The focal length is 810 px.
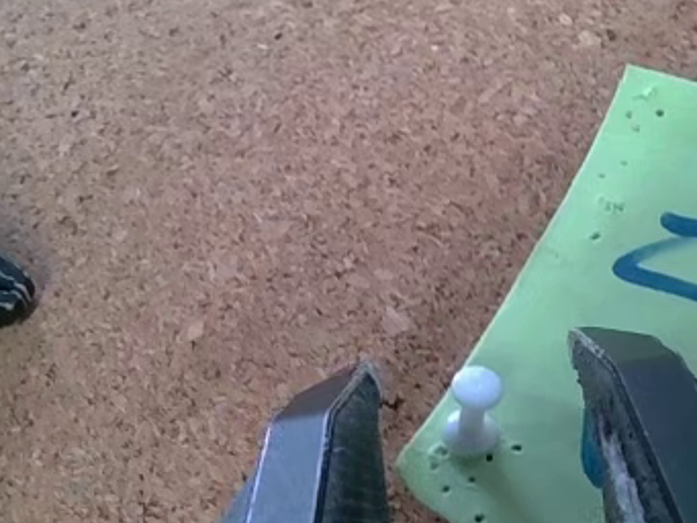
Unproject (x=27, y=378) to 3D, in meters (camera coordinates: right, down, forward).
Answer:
(-0.058, 0.022, 0.150)

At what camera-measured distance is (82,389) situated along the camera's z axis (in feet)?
0.472

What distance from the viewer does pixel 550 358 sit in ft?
0.387

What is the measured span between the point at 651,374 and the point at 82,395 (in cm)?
10.2

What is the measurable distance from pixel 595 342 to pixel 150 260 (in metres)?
0.091

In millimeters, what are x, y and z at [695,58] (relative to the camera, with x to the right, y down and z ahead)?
(60, -35, 138)

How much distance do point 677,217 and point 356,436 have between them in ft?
0.224

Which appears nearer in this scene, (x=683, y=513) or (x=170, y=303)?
(x=683, y=513)

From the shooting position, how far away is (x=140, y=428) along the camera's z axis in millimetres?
136

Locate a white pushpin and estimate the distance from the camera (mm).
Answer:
(473, 405), 104 mm

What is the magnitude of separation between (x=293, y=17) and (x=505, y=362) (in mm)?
94

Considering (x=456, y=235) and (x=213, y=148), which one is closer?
(x=456, y=235)

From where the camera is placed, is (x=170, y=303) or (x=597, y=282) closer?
(x=597, y=282)

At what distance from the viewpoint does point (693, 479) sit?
2.52 inches

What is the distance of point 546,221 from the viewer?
13.1 centimetres

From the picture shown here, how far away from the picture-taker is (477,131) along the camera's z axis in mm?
145

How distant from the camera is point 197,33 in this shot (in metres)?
0.184

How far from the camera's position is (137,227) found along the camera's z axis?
160mm
